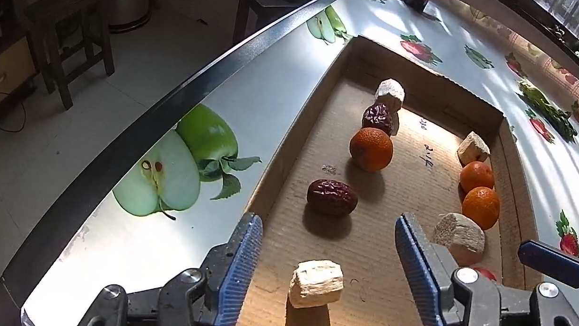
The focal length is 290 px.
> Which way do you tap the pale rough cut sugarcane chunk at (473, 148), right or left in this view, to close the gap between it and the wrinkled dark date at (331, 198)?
left
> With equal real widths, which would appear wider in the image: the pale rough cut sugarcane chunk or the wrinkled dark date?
the wrinkled dark date
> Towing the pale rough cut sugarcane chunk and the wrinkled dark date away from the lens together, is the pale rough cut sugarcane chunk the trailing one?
no
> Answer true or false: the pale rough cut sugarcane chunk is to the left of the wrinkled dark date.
false
